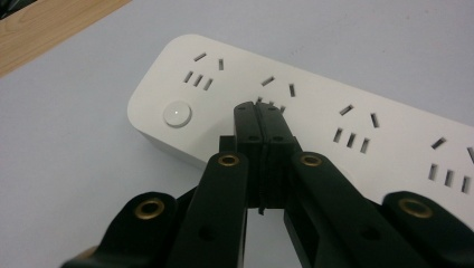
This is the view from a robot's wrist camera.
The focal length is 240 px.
Q: If the power strip were mistakenly moved to exactly where the round button near (178, 114) is, would it shift to the right or left?
A: left
Q: Looking through the camera, which side of the power strip does the round button near (178, 114) sit on, left or right?
A: left
